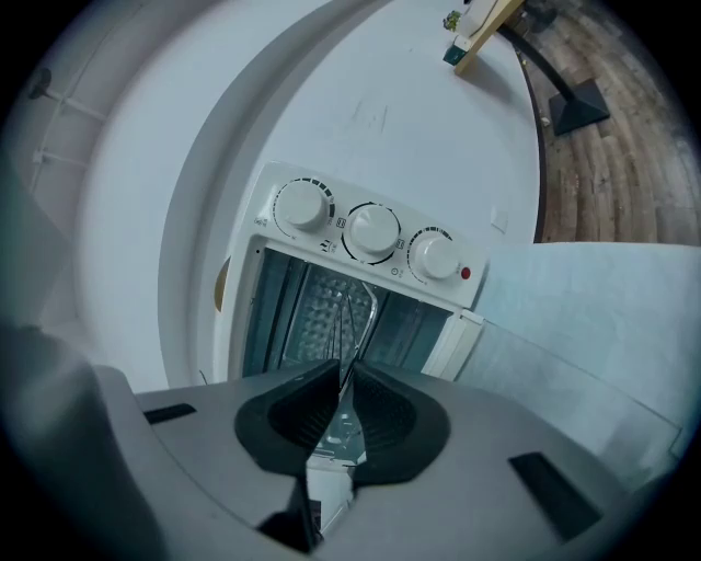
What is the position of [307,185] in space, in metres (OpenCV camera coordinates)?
(-0.030, -0.071, 0.115)

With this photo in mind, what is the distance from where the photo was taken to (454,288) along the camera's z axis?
0.486 feet

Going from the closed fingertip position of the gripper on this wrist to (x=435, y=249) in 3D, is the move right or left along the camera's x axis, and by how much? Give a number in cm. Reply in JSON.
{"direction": "right", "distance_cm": 8.0}

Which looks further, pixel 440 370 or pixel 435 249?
pixel 440 370

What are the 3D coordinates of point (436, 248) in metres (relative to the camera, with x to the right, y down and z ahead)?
(0.074, -0.026, 0.126)

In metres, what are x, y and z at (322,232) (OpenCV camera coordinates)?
(-0.020, -0.038, 0.132)

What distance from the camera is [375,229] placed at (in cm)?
12.1

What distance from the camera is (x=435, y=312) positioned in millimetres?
173

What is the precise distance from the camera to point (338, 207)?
13.0cm

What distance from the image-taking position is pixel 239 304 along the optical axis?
0.457ft

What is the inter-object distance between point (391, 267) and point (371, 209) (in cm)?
5.1

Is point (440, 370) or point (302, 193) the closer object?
point (302, 193)

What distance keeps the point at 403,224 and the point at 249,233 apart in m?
0.131

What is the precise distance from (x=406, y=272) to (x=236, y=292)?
15.3 cm

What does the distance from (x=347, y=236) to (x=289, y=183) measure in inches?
2.61

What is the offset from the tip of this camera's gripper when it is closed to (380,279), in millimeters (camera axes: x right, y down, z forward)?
(37, -52, 38)

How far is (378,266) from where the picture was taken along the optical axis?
139 millimetres

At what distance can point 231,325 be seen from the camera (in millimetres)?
137

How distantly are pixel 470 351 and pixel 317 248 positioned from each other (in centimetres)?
18.5

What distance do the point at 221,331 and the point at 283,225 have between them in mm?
115

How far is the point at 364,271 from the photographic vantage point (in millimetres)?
140

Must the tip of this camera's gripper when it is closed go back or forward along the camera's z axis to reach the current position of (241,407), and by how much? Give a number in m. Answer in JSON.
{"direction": "back", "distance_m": 0.059}

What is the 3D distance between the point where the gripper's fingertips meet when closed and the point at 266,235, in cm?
10.9

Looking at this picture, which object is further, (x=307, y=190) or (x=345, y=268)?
(x=345, y=268)

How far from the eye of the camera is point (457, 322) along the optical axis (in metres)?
0.157
